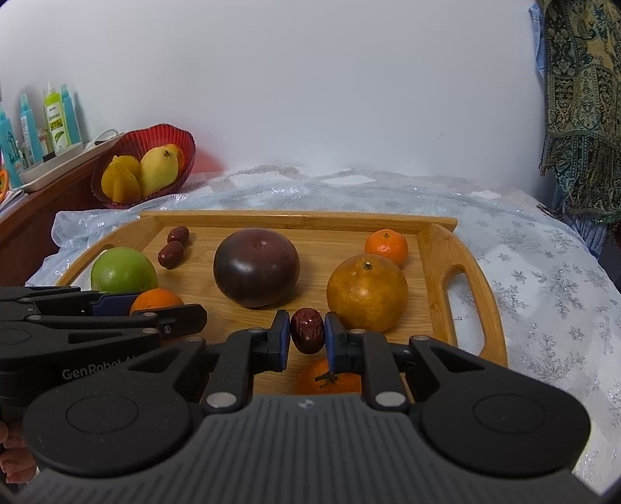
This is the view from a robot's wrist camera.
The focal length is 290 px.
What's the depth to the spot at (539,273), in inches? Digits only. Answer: 9.1
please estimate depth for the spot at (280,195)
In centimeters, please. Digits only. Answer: 41.9
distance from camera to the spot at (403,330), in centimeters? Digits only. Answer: 18.8
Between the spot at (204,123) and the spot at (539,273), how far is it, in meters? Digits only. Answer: 0.648
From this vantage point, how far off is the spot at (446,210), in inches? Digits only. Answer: 13.9
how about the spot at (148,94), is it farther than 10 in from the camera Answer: Yes
